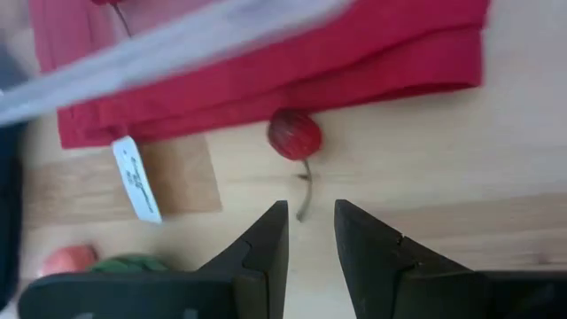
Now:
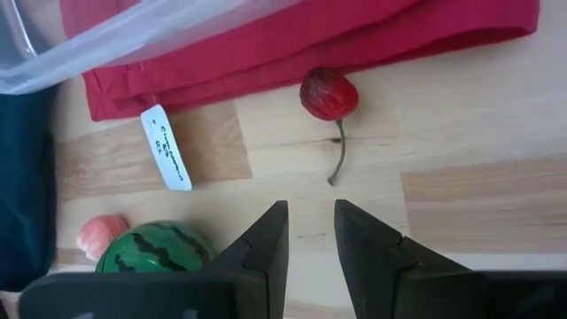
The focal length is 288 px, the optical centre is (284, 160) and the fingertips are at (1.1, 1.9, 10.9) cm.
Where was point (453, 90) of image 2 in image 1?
[411, 134]
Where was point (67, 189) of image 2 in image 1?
[33, 215]
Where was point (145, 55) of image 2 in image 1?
[121, 89]
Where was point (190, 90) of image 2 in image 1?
[161, 123]
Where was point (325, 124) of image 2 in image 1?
[291, 162]
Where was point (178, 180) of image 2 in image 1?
[148, 211]
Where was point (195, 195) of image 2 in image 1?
[164, 227]
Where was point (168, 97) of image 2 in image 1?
[139, 129]
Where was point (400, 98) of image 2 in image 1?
[361, 139]
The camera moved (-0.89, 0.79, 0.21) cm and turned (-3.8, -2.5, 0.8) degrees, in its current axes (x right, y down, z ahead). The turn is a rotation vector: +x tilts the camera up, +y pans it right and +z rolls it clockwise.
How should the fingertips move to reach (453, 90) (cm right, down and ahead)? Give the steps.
Same point in image 1: (411, 134)
Lens distortion: small
Without the rotation = (411, 134) rotated by (3.8, 2.5, -0.8) degrees = (427, 112)
Shift in x = 427 - 453 = -26 px
Pixels from centre = 427 - 284 = 143 px
Depth = (focal length * move right - pixels from centre * move ahead) / shift = (288 * (-0.89) - 143 * 0.21) / (-26) = (-256.32 - 30.03) / (-26) = -286.35 / (-26) = 11.0 cm
Right of the camera = (x - centre x) * depth / focal length = (453 - 284) * 11.0 / 288 = 6.5 cm
Down from the camera = (y - centre y) * depth / focal length = (90 - 160) * 11.0 / 288 = -2.7 cm
From the fingertips = (right, down, depth) - fingertips = (6.5, -2.7, 11.0) - (1.1, 1.9, 10.9) = (5.4, -4.6, 0.1) cm
Is that point where the fingertips would close? no
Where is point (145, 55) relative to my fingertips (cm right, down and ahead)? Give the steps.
Same point in image 1: (121, 89)
Lens distortion: small
Without the rotation = (121, 89) rotated by (3.8, 2.5, -0.8) degrees = (133, 73)
Shift in y = 73 - 55 = 18 px
Pixels from centre = 73 - 160 = -87 px
Depth = (focal length * move down - pixels from centre * move ahead) / shift = (288 * 0.79 - (-87) * 0.21) / 18 = (227.52 - (-18.27)) / 18 = 245.79 / 18 = 13.7 cm
Right of the camera = (x - centre x) * depth / focal length = (145 - 284) * 13.7 / 288 = -6.6 cm
Down from the camera = (y - centre y) * depth / focal length = (55 - 160) * 13.7 / 288 = -5.0 cm
From the fingertips = (right, down, depth) - fingertips = (-6.6, -5.0, 13.7) - (1.1, 1.9, 10.9) = (-7.7, -6.9, 2.8) cm
Is that point where the fingertips would close? no
